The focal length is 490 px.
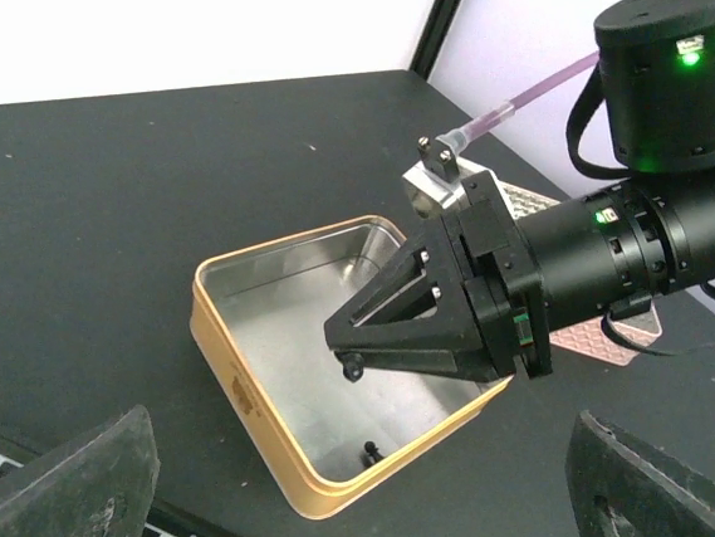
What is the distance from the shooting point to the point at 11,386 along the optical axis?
0.305 metres

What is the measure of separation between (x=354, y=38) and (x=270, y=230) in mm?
425

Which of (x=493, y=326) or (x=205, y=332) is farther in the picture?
(x=205, y=332)

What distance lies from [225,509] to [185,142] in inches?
14.73

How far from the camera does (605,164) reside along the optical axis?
68.9 centimetres

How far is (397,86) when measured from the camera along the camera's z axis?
30.42 inches

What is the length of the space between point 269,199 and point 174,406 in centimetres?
23.9

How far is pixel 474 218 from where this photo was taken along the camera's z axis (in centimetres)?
20.8

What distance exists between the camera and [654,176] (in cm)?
20.8

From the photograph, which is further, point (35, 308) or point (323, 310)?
point (323, 310)

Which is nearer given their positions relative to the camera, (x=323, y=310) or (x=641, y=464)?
(x=641, y=464)

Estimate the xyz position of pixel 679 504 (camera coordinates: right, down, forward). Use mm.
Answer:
(40, 30, 61)

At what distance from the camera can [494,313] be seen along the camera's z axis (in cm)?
19.7

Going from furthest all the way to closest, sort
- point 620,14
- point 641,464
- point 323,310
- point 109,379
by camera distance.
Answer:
point 323,310, point 109,379, point 620,14, point 641,464

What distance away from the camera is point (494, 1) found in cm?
74.6

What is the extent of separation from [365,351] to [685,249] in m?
0.145

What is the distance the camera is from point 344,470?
328 millimetres

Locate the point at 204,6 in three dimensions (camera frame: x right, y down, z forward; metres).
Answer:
(-0.177, -0.302, 0.568)

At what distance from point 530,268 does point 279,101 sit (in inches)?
20.77

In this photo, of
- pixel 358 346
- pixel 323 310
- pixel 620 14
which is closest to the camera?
pixel 620 14

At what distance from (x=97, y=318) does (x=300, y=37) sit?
49.8cm

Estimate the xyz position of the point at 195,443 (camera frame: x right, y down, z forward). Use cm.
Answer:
(-10.4, 11.2, 31.4)

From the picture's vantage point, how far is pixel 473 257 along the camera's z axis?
0.654ft
